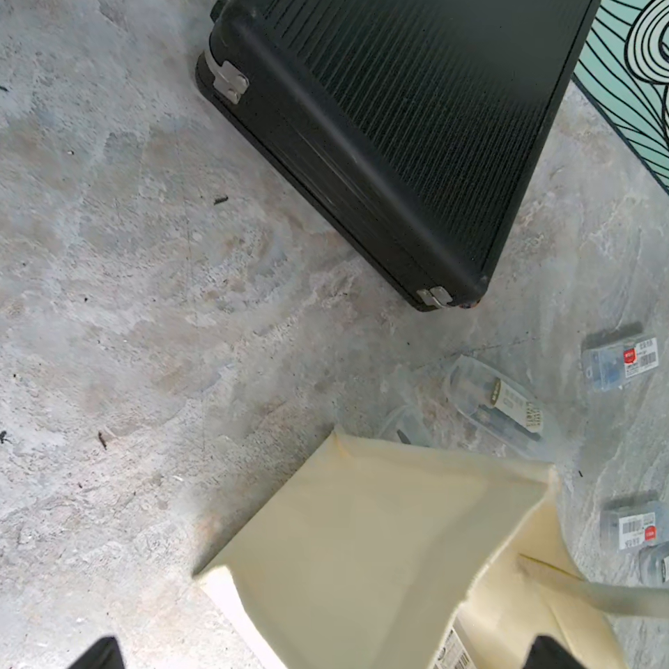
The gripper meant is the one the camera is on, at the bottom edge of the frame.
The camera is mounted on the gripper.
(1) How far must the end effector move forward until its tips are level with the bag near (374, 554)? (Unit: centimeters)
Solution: 9.0 cm
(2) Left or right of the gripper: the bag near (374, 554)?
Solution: right
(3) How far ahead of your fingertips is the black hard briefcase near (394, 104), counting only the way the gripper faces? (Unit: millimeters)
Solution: 247 mm
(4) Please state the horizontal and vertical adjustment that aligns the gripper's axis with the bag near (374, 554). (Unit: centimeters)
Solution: 2.2 cm to the right, 6.6 cm down
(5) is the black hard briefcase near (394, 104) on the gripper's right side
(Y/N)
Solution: Y
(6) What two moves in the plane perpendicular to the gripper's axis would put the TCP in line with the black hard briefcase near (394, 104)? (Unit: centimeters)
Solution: 4.1 cm to the right, 10.2 cm up
